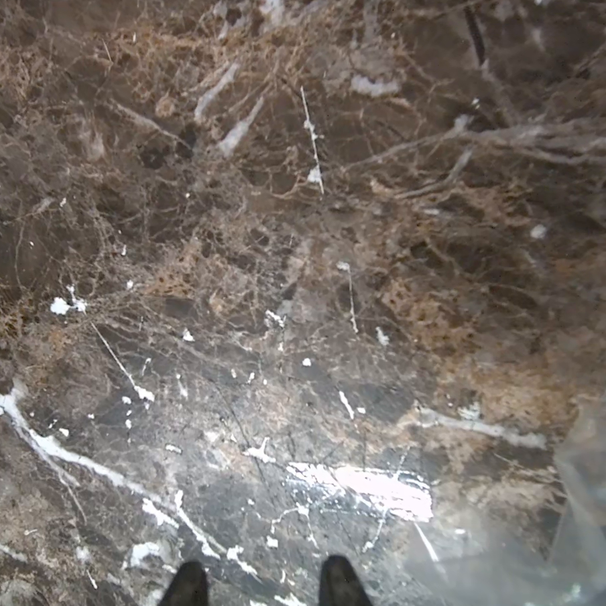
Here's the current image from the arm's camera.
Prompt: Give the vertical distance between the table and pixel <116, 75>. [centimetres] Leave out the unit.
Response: 0.0

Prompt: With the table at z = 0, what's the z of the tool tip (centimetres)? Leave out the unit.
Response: 8.3

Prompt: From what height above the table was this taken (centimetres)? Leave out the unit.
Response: 16.3

